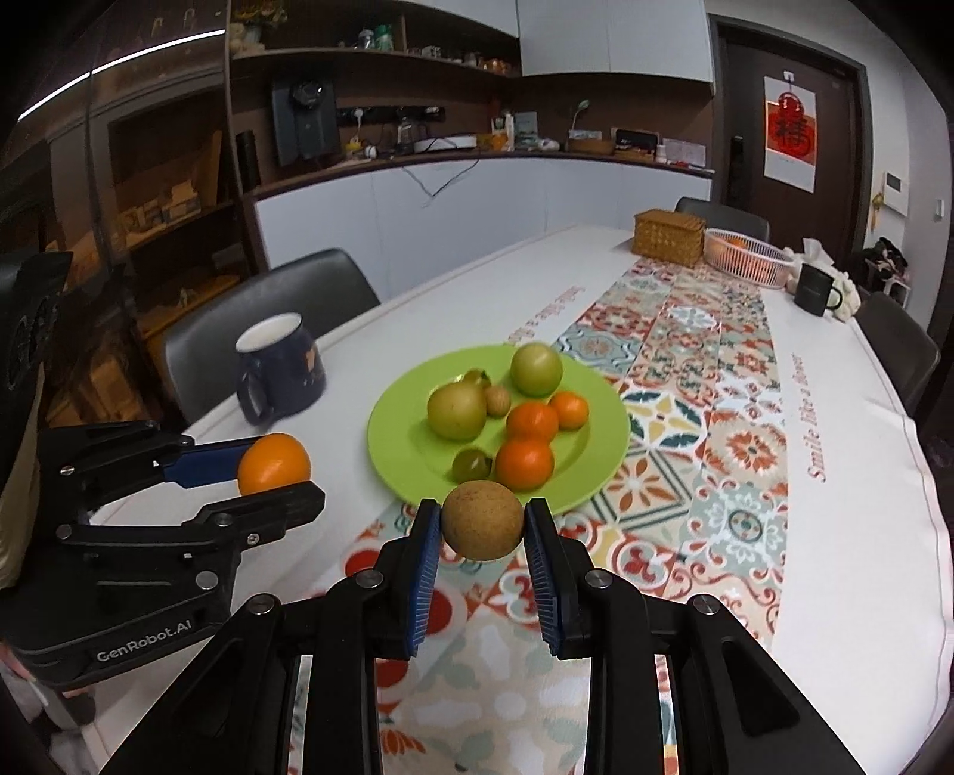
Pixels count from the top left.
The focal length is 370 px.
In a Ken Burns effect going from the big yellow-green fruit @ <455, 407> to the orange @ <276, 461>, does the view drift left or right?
left
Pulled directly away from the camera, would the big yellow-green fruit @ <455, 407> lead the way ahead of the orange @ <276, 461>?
yes
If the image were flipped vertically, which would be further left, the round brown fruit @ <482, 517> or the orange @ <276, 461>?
the orange
